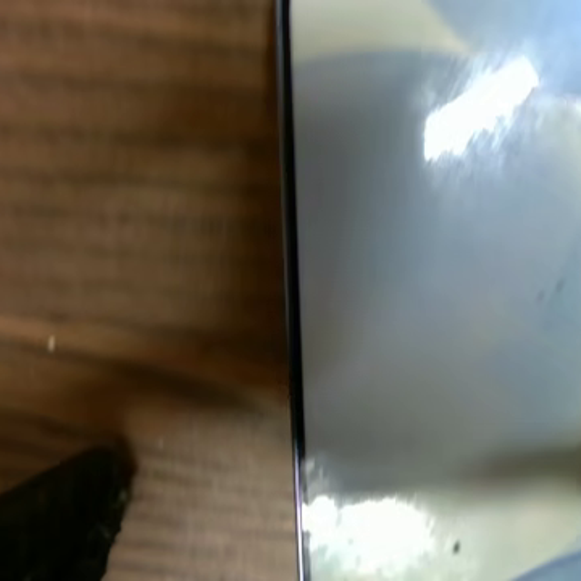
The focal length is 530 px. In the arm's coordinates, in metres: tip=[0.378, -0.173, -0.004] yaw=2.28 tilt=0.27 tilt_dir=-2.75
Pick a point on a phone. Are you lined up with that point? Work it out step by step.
Phone: at (515, 129)
Spot straight below the gripper: (365, 477)
Error right in the picture ≈ 0.023 m
Error up in the picture ≈ 0.061 m
Picture right, in the arm's axes = (cos(yaw), sin(yaw)) = (cos(2.28), sin(2.28)) = (-0.651, 0.759)
Picture up, in the arm's axes = (-sin(yaw), cos(yaw)) = (-0.759, -0.651)
Move = error right · picture right + error up · picture up = 0.023 · (-0.651, 0.759) + 0.061 · (-0.759, -0.651) = (-0.061, -0.022) m
Goal = tip + move = (0.378, -0.173) + (-0.061, -0.022) = (0.317, -0.195) m
Distance to move = √((-0.061)² + (-0.022)²) = 0.065 m
Lined up (within 0.02 m)? 0.065 ≥ 0.02, so no
